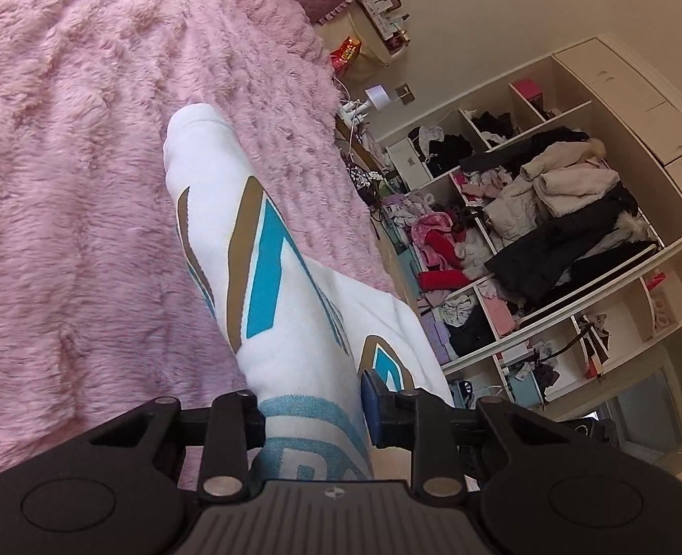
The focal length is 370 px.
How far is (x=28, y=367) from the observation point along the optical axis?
0.124 m

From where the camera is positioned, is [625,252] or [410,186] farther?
[410,186]

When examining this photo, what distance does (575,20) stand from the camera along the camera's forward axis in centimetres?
177.7

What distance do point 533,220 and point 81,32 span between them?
7.018 ft

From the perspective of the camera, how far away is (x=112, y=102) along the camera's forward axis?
10.05 inches

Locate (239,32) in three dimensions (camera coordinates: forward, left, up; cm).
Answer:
(75.0, 24.0, 59.8)

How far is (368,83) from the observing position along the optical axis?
1984 millimetres

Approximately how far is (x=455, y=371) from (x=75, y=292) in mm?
1948

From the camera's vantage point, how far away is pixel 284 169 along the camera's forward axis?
1.792 feet

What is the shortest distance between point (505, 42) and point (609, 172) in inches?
42.26

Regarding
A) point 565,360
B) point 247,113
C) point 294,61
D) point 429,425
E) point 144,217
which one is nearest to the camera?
point 429,425

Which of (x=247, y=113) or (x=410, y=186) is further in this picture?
(x=410, y=186)

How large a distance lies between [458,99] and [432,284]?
1.330 m

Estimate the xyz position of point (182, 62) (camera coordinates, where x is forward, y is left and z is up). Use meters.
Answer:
(0.415, 0.211, 0.292)

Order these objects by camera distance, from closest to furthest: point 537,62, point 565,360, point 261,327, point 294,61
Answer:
point 261,327 < point 294,61 < point 565,360 < point 537,62

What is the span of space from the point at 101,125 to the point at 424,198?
7.294 ft

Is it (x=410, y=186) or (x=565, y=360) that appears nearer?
(x=565, y=360)

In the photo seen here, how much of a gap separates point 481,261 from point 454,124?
1135 millimetres

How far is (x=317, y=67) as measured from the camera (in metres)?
1.181

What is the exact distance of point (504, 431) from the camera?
0.077 m

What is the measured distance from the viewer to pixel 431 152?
2.371m

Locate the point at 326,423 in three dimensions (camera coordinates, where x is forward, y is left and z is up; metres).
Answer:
(0.104, 0.004, -0.042)

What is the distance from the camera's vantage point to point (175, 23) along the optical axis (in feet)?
1.463
